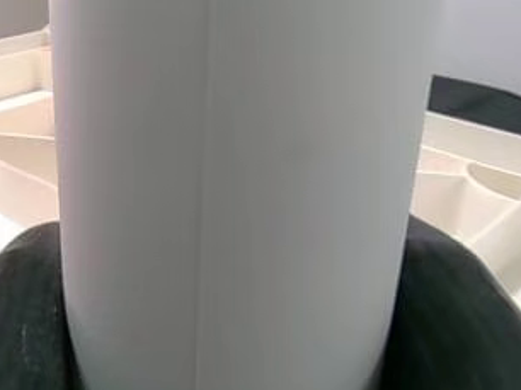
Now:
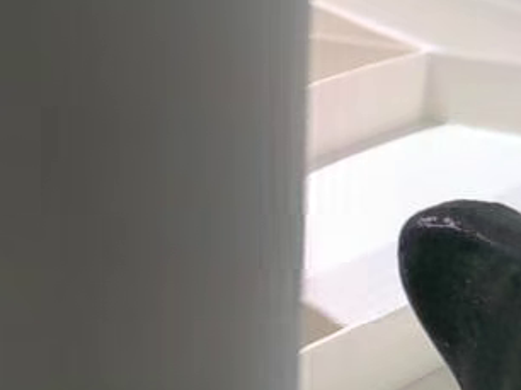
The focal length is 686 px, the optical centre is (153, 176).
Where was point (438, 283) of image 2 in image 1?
on the gripper
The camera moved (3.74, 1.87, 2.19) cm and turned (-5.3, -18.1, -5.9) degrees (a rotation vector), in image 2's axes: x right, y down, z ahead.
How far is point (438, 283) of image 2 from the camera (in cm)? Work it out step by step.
Match in image 1: it moves with the camera, so can't triangulate
Estimated depth ≈ 8.5 cm
